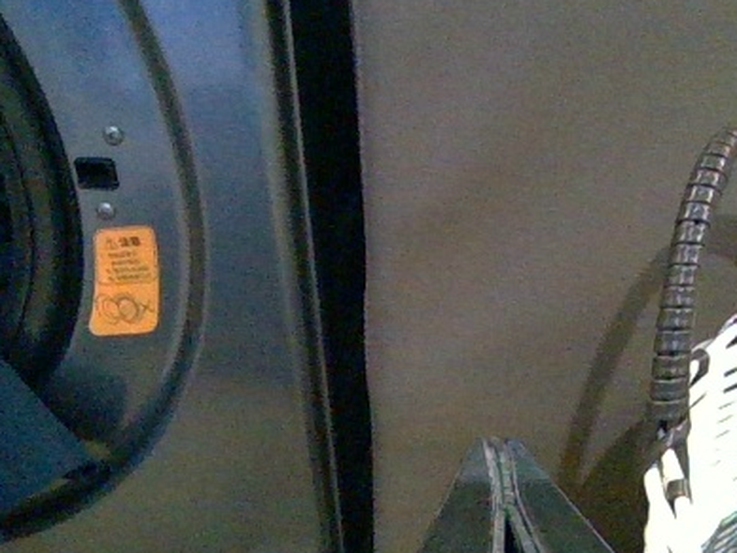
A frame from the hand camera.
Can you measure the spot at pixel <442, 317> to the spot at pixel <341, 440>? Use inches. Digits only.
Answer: 4.2
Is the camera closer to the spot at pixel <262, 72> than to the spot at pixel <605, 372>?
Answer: Yes.
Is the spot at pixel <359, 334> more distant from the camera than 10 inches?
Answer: Yes.
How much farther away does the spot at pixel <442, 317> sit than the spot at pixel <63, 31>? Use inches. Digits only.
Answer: 2.5
